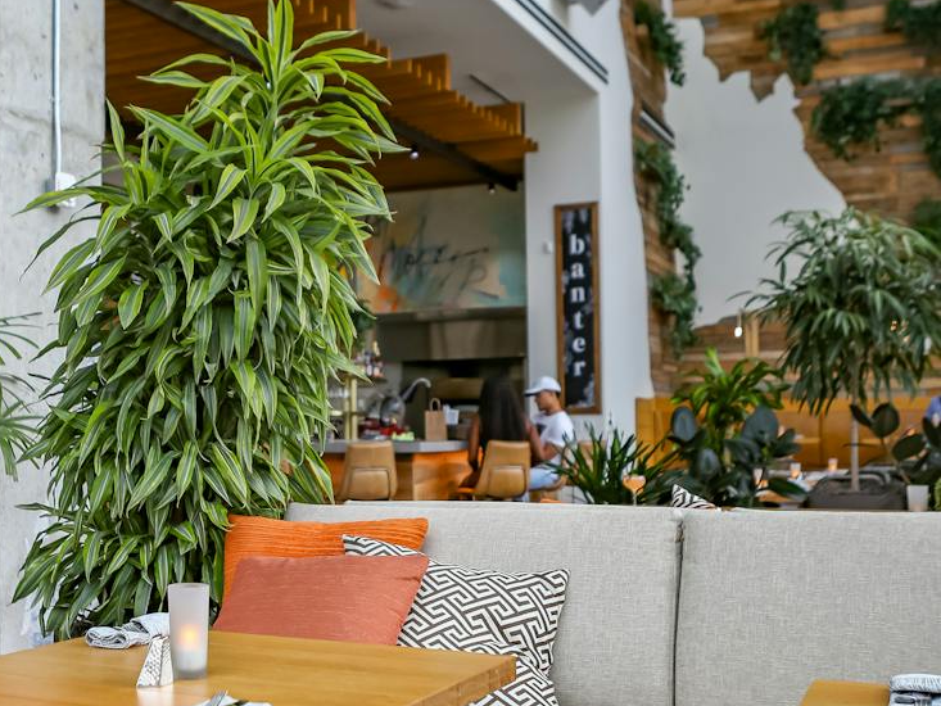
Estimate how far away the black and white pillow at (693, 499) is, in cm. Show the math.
Endpoints: (669, 502), (715, 505)
True size: about 10.5 cm
Apparent size = sqrt((715 - 669)^2 + (505 - 502)^2) = 46 px
Focal length: about 1310 px
Depth = focal length * true size / apparent size = 1310 * 10.5 / 46 = 299.0 cm
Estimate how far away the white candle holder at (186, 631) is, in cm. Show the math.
Endpoints: (188, 582), (191, 680)
True size: about 13.9 cm
Apparent size = sqrt((191 - 188)^2 + (680 - 582)^2) = 98 px
Depth = focal length * true size / apparent size = 1310 * 13.9 / 98 = 185.8 cm
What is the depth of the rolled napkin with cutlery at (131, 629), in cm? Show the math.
Endpoints: (85, 641), (169, 621)
True size: about 14.5 cm
Apparent size = sqrt((169 - 85)^2 + (641 - 621)^2) = 86 px
Depth = focal length * true size / apparent size = 1310 * 14.5 / 86 = 220.9 cm
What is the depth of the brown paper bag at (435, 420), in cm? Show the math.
Endpoints: (435, 398), (435, 442)
True size: about 33.9 cm
Apparent size = 442 - 398 = 44 px
Depth = focal length * true size / apparent size = 1310 * 33.9 / 44 = 1009.3 cm
